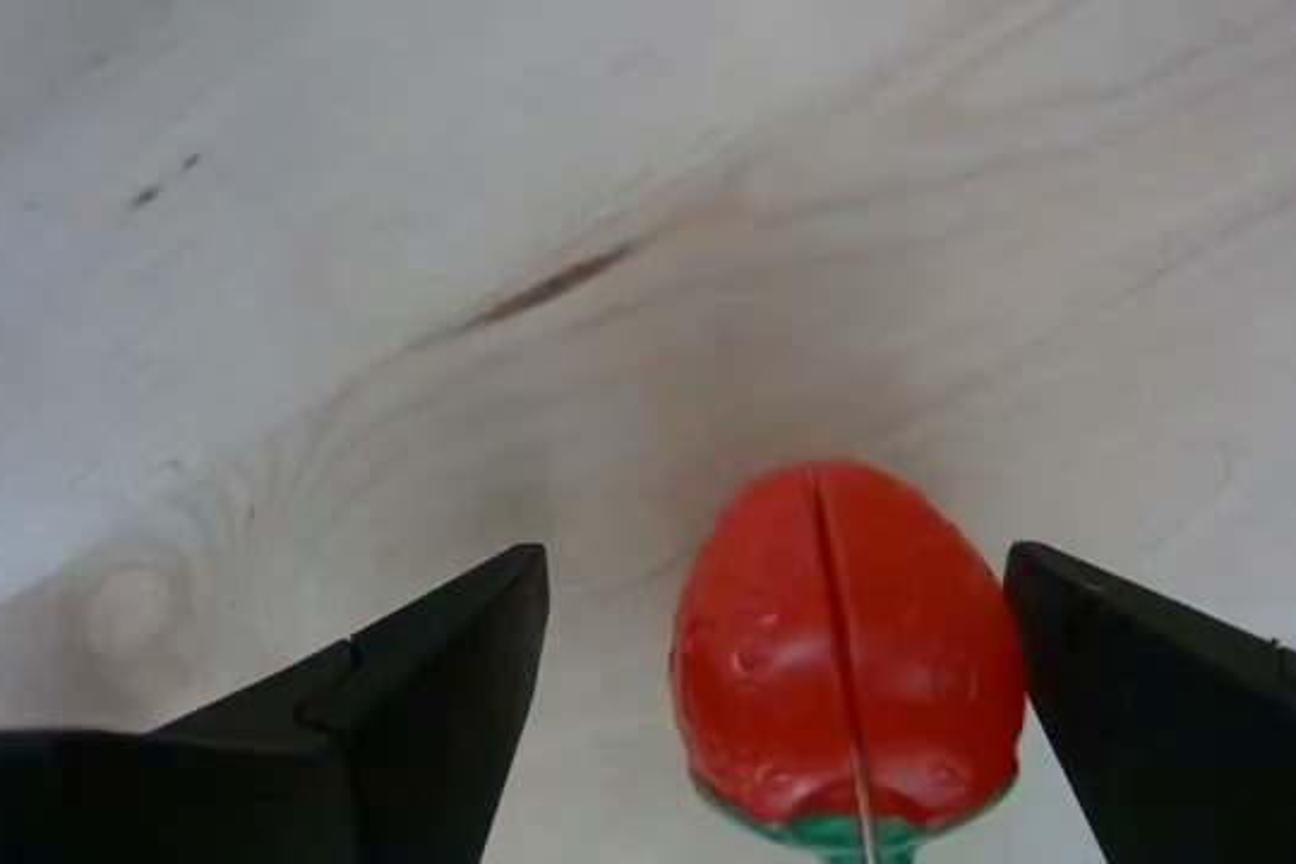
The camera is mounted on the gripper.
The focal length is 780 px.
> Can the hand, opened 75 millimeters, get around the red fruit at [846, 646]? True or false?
true
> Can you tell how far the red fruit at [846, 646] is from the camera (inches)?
3.0 inches
